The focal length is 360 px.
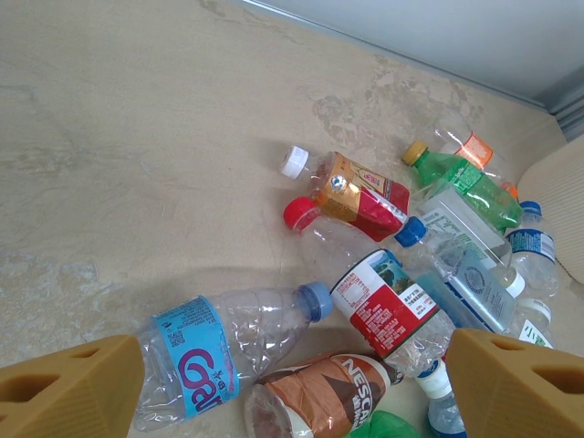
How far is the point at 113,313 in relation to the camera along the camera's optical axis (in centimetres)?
25.4

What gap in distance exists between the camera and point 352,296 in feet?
0.915

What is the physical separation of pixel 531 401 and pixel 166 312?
0.217 m

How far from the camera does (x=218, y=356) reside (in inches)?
8.92

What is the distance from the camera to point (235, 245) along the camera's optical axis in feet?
1.045

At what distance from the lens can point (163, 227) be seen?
295 millimetres

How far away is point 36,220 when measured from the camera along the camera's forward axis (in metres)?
0.255

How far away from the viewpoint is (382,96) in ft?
1.692

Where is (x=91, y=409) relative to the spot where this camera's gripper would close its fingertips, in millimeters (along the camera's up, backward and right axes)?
(-5, 21, -41)

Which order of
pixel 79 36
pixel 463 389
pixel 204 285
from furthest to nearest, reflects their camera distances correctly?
pixel 79 36 > pixel 204 285 > pixel 463 389

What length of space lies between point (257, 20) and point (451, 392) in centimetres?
47.1

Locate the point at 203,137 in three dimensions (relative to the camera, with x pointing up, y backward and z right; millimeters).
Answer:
(78, -348, -83)

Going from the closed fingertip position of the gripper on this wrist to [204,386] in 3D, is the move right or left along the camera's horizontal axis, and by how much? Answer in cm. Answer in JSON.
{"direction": "left", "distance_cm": 5.2}

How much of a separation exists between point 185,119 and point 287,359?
0.242 meters

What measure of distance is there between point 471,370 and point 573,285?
0.616m

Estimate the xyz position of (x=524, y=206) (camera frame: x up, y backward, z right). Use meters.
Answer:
(0.015, -0.515, 0.345)

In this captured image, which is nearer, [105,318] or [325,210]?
[105,318]

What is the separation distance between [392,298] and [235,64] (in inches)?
12.17

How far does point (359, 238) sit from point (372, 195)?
58mm

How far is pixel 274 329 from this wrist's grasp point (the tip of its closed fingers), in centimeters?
17.3

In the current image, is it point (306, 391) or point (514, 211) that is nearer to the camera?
point (306, 391)

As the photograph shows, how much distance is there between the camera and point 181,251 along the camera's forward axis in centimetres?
29.4

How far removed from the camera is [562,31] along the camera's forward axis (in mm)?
686

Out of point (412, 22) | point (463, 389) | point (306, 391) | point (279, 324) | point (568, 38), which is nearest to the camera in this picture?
point (463, 389)

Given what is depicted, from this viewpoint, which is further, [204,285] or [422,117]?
[422,117]

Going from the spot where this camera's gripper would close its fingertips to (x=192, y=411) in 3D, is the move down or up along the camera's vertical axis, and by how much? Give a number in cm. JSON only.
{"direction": "down", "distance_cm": 8.6}

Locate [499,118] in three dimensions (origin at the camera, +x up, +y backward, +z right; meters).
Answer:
(0.185, -0.661, 0.397)
